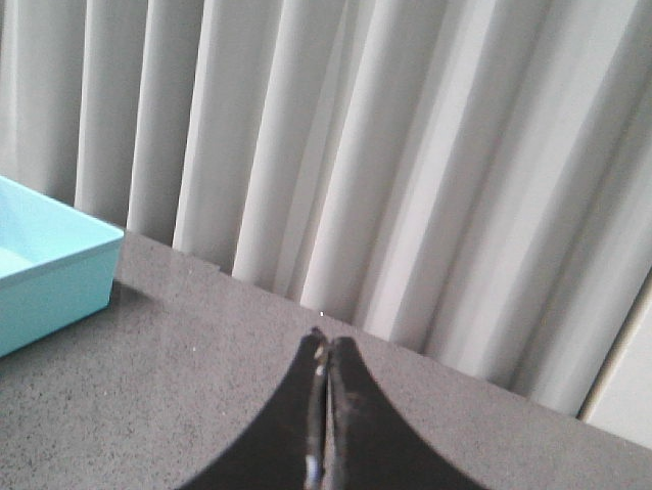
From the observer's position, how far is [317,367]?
0.095 meters

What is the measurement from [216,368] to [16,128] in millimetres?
577

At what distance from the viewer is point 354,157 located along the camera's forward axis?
0.671 metres

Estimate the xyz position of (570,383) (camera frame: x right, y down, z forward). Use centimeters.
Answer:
(32.0, 18.0, 66.2)

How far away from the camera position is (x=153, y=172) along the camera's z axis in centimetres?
81.4

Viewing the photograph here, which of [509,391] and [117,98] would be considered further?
[117,98]

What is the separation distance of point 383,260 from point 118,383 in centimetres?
37.7

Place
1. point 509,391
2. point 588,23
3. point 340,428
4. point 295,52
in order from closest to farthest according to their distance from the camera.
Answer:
point 340,428, point 588,23, point 295,52, point 509,391

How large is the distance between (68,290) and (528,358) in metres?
0.594

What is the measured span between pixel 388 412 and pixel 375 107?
60.3cm

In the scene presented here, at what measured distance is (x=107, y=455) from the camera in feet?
1.477

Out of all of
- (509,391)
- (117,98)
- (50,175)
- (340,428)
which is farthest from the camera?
(50,175)

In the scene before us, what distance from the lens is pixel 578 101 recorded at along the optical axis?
0.566m

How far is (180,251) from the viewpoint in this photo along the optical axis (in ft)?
2.739

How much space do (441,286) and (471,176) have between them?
164 mm

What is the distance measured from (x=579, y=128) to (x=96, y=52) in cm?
68.8

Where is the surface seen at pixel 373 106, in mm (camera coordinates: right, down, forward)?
(62, -179, 645)

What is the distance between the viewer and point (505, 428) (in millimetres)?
613

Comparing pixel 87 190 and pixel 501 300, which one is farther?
pixel 87 190

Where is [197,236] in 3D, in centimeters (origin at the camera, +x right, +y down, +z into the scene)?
(-20.9, -1.3, 81.6)

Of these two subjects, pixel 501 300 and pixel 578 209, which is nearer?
pixel 578 209

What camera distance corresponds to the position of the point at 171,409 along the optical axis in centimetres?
51.6

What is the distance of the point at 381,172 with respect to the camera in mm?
689
